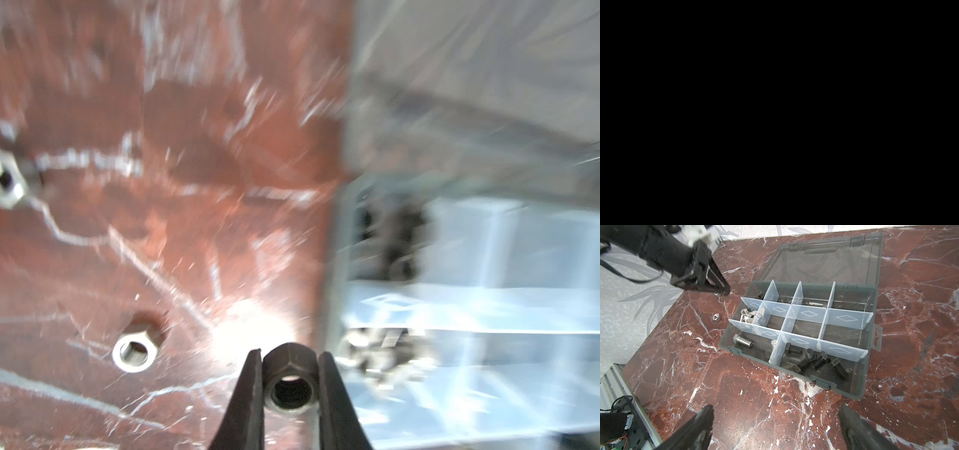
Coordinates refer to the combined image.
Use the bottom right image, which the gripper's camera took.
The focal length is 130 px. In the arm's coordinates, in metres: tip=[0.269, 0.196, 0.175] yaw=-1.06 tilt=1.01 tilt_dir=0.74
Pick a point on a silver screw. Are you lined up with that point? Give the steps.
Silver screw: at (742, 340)
Spot straight below the gripper: (804, 412)
Gap right in the image ≈ -0.135 m
Gap up in the image ≈ 0.150 m
Image right, in the arm's axes = (cos(yaw), sin(yaw)) = (cos(-1.06), sin(-1.06)) = (0.489, -0.872)
Image up, in the arm's axes = (-sin(yaw), cos(yaw)) = (0.872, 0.489)
Move = gap right × image right + gap up × image up = -0.135 × (0.489, -0.872) + 0.150 × (0.872, 0.489) = (0.065, 0.191) m
Target = tip + move = (0.269, 0.196) + (0.065, 0.191) = (0.334, 0.387) m
Distance to move = √(0.065² + 0.191²) = 0.202 m
Lined up (within 0.02 m)? 0.202 ≥ 0.02, so no
